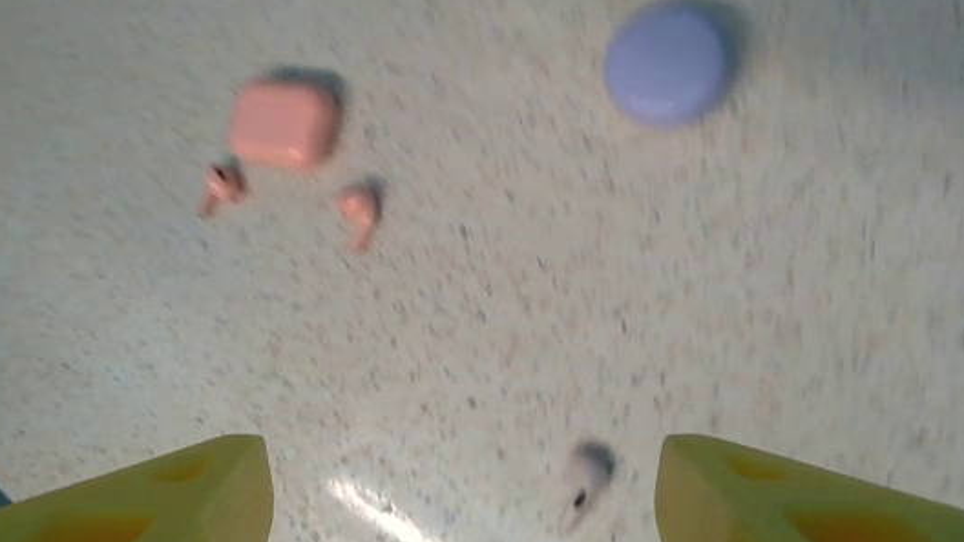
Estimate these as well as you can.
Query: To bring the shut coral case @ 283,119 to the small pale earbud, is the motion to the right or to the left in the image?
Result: right
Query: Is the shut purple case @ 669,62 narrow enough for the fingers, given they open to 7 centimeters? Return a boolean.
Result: True
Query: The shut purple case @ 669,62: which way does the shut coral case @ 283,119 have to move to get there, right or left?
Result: right
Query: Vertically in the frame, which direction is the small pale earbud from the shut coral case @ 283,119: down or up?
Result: down
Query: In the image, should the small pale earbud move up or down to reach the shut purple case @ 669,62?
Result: up
